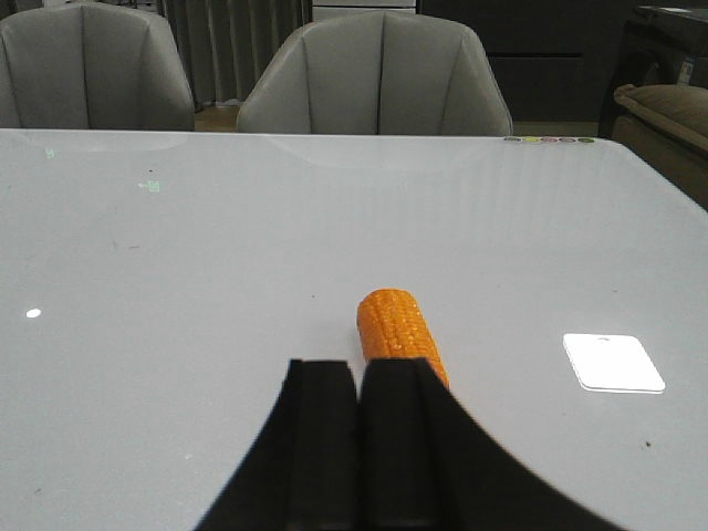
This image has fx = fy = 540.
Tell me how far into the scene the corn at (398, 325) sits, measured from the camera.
Roughly 0.354 metres.
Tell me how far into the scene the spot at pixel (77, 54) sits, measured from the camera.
Roughly 1.114 metres.
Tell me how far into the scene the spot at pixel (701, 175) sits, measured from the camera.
Roughly 1.188 metres.
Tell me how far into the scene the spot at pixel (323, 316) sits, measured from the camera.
Roughly 0.436 metres.
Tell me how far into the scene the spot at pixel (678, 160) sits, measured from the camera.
Roughly 1.272 metres.
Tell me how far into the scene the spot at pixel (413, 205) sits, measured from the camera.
Roughly 0.628 metres.
